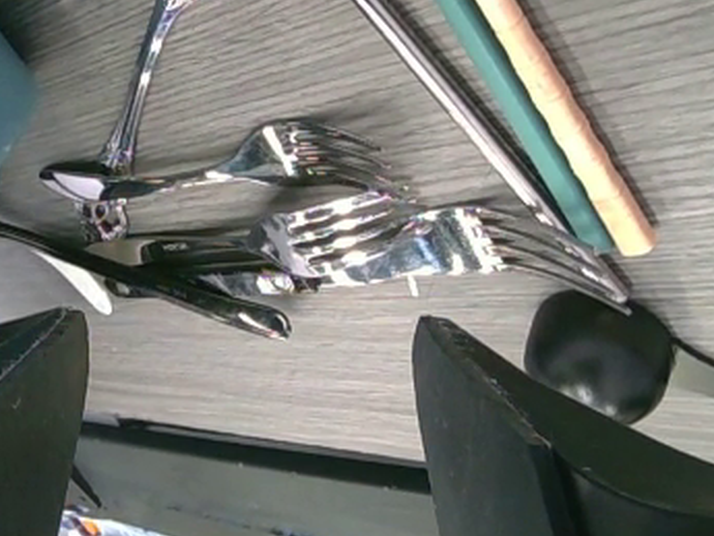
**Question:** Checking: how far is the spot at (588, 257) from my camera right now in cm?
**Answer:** Estimated at 21.1 centimetres.

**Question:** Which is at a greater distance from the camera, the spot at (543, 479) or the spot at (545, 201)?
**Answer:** It would be the spot at (545, 201).

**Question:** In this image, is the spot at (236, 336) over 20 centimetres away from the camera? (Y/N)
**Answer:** Y

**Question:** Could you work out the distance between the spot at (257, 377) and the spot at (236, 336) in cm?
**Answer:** approx 2.5 centimetres

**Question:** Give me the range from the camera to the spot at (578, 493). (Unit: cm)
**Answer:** I'd say 7.8 centimetres.

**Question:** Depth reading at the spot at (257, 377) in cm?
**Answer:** Its depth is about 34.1 centimetres.

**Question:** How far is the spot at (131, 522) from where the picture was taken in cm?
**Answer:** Looks like 56.9 centimetres.

